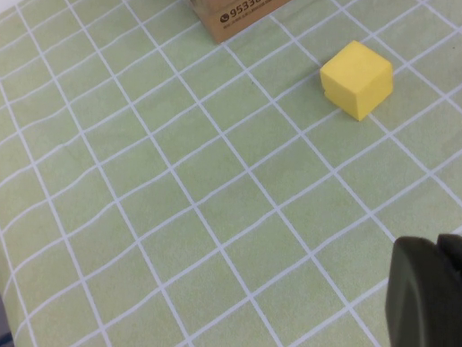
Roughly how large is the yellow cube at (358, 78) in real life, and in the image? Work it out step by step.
Physical span ≈ 4.8 cm
Endpoints: (333, 102), (382, 57)
Span in pixels = √((382 - 333)² + (102 - 57)²) = 67 px
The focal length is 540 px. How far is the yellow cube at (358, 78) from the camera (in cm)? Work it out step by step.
Depth = focal length × physical span / span in pixels = 540 × 4.8 / 67 = 38.7 cm
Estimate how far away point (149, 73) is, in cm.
48.5
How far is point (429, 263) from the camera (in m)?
0.096
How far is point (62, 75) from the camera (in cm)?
51.2
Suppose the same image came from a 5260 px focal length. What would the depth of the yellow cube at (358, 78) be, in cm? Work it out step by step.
Depth = focal length × physical span / span in pixels = 5260 × 4.8 / 67 = 376.8 cm
